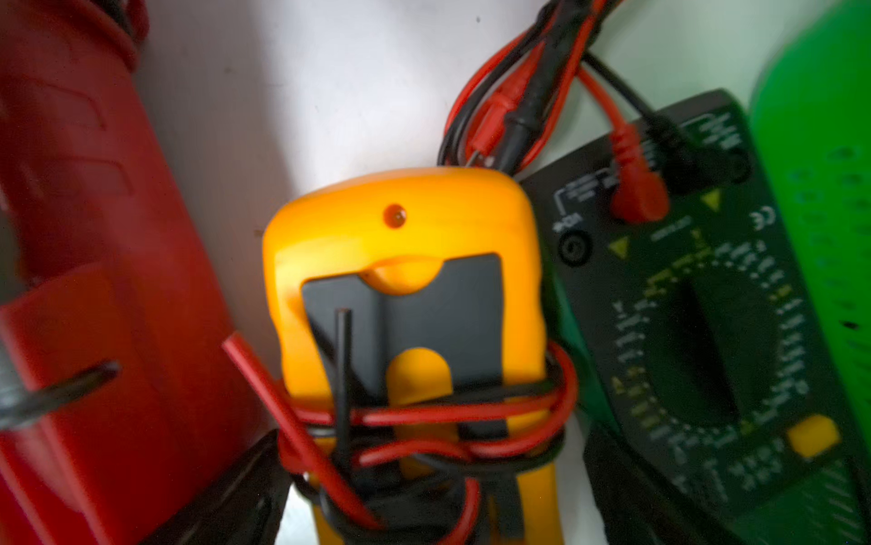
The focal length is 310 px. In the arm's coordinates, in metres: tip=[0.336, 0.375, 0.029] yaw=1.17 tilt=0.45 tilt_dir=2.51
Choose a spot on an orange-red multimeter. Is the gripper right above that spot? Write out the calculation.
Orange-red multimeter: at (413, 248)
Where the gripper would land: (438, 444)
Offset right in the image: about -0.009 m
Offset up in the image: about 0.056 m
Image right, in the arm's axes = (cos(yaw), sin(yaw)) = (cos(1.17), sin(1.17)) = (0.390, 0.921)
Image up, in the arm's axes = (-sin(yaw), cos(yaw)) = (-0.921, 0.390)
Move = offset right * image right + offset up * image up = -0.009 * (0.390, 0.921) + 0.056 * (-0.921, 0.390) = (-0.055, 0.014) m
Goal = tip + move = (0.336, 0.375) + (-0.055, 0.014) = (0.281, 0.389) m
Distance to move = sqrt((-0.055)^2 + 0.014^2) = 0.057 m
Lined up (within 0.02 m)? 0.057 >= 0.02, so no
